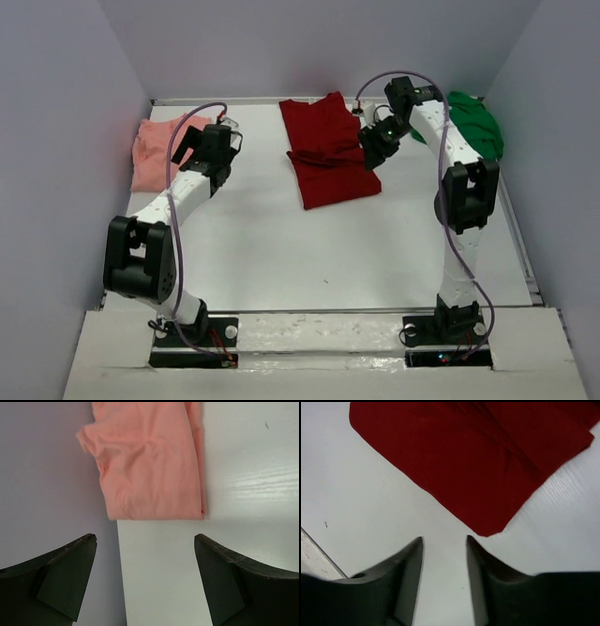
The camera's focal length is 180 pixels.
Comparing the spot at [150, 464] with the spot at [44, 591], the object at greater depth is the spot at [150, 464].
Relative to the camera, the spot at [187, 600] sits at a depth of 29.2 cm.
Depth-wise, of the salmon-pink shirt at pixel [149, 462] and the spot at [241, 612], the nearer is the spot at [241, 612].
From the lens, the spot at [237, 425] is about 21.6 cm away.
The camera is separated from the spot at [239, 454] by 21.8 cm.
